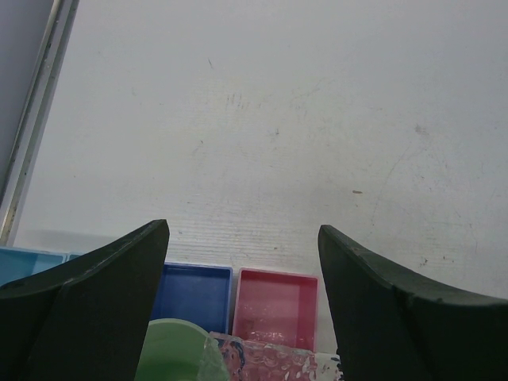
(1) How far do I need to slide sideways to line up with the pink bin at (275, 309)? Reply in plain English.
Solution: The TCP must translate sideways to align with the pink bin at (275, 309), by 30 millimeters right.
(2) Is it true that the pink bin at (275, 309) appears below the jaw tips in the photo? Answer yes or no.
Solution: Yes.
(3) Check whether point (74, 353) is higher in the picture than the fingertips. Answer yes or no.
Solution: No.
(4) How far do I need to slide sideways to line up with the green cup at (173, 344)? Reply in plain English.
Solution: The TCP must translate sideways to align with the green cup at (173, 344), by 51 millimeters left.
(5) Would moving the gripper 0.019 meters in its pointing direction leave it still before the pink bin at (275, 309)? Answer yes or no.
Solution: Yes.
